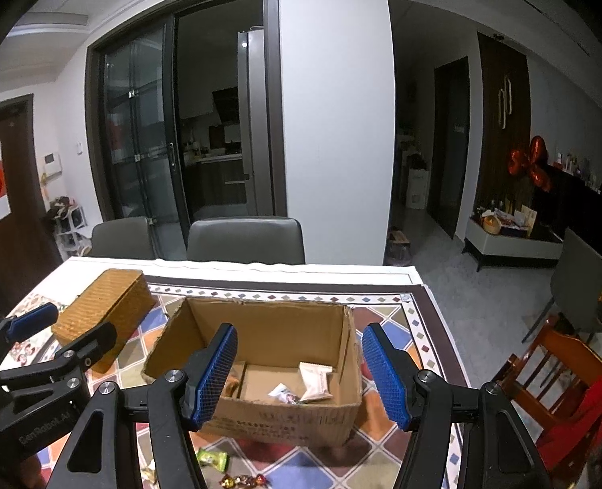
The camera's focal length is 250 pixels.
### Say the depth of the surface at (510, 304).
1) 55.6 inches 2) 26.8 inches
1

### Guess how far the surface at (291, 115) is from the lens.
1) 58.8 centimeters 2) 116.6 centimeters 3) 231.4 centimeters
2

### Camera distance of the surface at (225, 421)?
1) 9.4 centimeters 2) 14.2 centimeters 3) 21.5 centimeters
3

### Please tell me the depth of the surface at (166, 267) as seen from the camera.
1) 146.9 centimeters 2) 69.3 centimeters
2

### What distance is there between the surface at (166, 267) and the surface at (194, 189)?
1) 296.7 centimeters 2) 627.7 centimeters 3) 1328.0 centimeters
1

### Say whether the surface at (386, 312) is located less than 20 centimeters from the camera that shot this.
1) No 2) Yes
1

